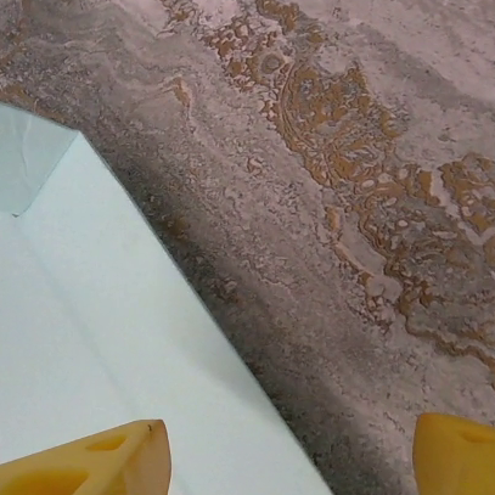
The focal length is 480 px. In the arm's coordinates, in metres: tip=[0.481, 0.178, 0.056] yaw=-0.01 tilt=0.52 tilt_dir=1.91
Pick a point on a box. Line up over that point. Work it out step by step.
Box: pixel (50, 325)
Spot straight below the gripper: (316, 396)
Error right in the picture: about -0.080 m
Error up in the picture: about 0.018 m
Picture right, in the arm's axes = (cos(yaw), sin(yaw)) = (cos(-0.01), sin(-0.01)) = (1.000, -0.010)
Picture up, in the arm's axes = (-sin(yaw), cos(yaw)) = (0.010, 1.000)
Move = error right * picture right + error up * picture up = -0.080 * (1.000, -0.010) + 0.018 * (0.010, 1.000) = (-0.080, 0.019) m
New position = tip + move = (0.481, 0.178) + (-0.080, 0.019) = (0.401, 0.197) m
Distance to move = sqrt((-0.080)^2 + 0.019^2) = 0.082 m
Lined up before moving (within 0.02 m)? 0.082 >= 0.02, so no
